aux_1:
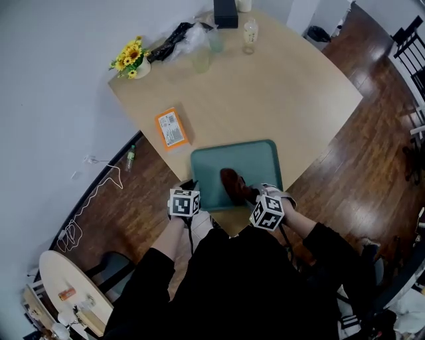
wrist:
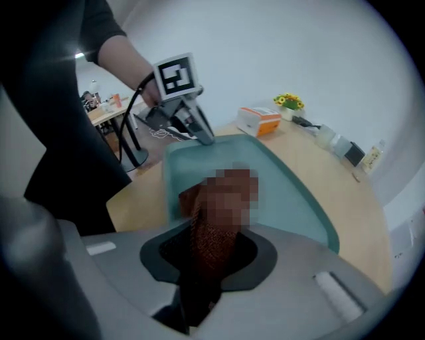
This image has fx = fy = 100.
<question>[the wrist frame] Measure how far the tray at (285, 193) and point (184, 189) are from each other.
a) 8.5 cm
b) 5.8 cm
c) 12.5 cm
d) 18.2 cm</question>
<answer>d</answer>
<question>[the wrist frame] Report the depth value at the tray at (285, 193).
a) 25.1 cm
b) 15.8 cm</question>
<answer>b</answer>
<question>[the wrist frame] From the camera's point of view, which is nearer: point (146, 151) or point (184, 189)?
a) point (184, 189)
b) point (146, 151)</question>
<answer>a</answer>
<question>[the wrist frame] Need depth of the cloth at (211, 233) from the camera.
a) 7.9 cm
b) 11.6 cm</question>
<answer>a</answer>
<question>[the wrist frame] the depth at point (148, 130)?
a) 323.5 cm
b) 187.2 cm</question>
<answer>b</answer>
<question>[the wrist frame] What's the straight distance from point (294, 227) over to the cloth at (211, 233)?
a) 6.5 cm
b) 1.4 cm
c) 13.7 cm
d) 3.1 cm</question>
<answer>c</answer>
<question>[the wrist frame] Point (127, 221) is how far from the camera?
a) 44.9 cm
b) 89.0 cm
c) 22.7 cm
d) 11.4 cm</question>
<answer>d</answer>
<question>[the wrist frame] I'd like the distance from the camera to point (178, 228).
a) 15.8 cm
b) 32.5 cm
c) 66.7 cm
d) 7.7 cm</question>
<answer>d</answer>
